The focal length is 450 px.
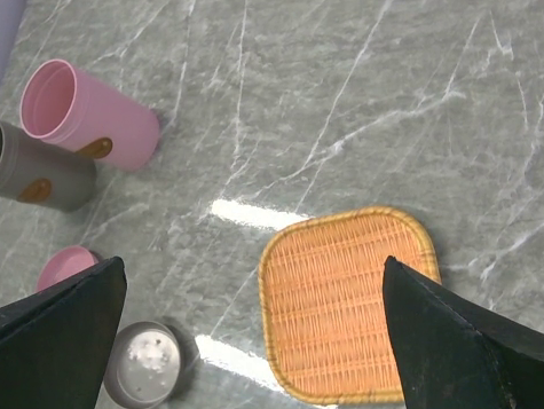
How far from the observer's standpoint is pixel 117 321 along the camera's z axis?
0.460 feet

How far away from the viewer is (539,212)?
44.0cm

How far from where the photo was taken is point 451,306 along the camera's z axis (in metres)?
0.100

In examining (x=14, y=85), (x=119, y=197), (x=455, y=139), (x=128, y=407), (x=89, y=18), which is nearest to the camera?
(x=455, y=139)

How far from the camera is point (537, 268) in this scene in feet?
1.412

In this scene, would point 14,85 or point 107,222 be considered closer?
point 107,222

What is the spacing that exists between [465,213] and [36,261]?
66.1cm

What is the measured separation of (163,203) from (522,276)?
0.459 m

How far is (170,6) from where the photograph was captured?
72.7cm

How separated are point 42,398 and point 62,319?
0.057 feet

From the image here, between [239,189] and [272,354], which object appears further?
[239,189]

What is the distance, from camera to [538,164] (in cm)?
44.9

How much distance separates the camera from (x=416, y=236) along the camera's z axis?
0.464 metres

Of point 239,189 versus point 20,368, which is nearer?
point 20,368

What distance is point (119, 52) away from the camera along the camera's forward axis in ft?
2.486

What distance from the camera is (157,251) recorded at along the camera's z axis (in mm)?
635

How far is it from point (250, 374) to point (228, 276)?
0.122m

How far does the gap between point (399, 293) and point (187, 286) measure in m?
0.502

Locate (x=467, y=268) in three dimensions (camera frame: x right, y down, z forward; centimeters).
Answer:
(19.9, 6.5, 45.7)

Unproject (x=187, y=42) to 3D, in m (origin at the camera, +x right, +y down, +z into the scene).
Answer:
(-0.131, -0.248, 0.693)

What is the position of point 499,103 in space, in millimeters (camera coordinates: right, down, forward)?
(241, -107, 477)

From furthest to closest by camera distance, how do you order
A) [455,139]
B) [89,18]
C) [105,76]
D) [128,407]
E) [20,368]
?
[89,18] > [105,76] > [128,407] > [455,139] > [20,368]

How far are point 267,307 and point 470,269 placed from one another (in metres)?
0.222
